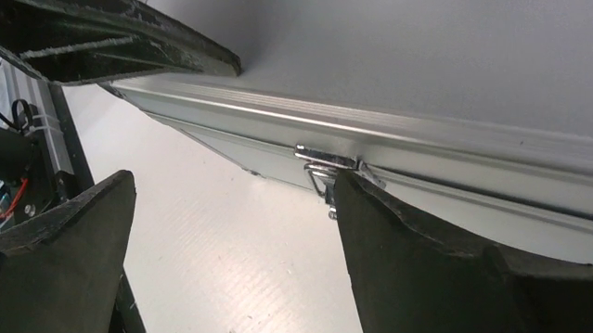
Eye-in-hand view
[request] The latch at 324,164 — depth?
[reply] 15 cm from the camera.
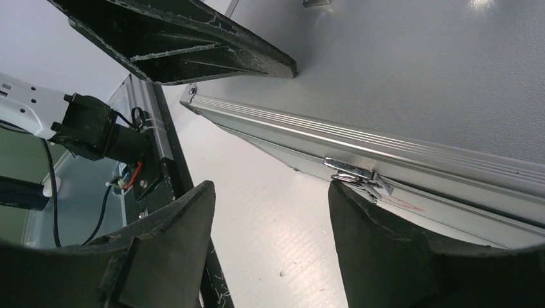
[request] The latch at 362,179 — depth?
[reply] 13 cm from the camera.
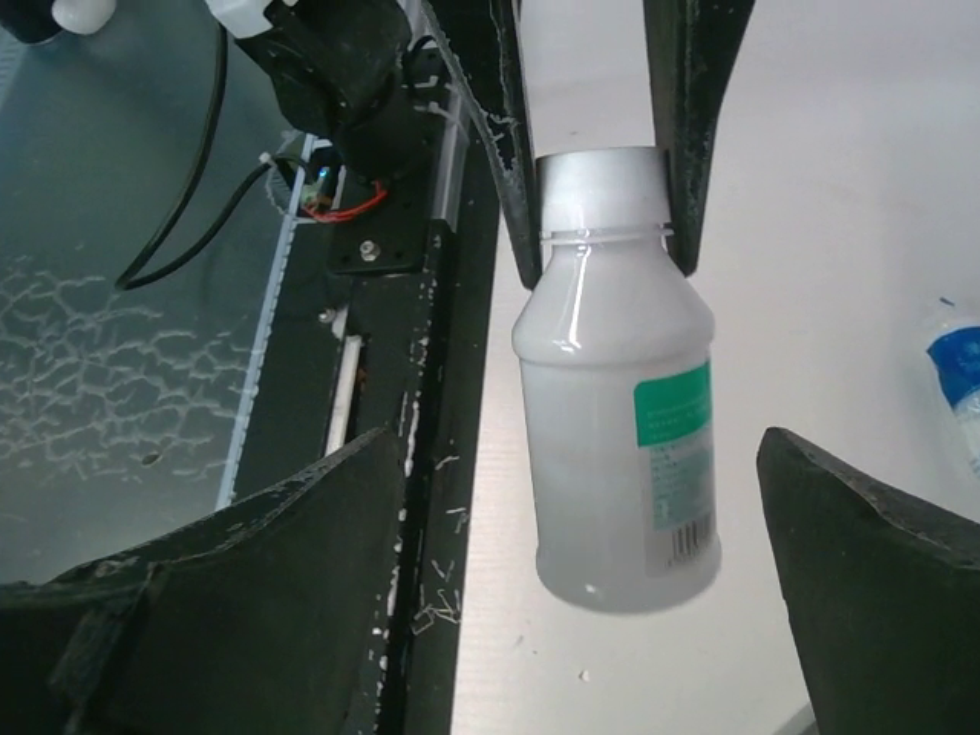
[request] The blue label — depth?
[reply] 33 cm from the camera.
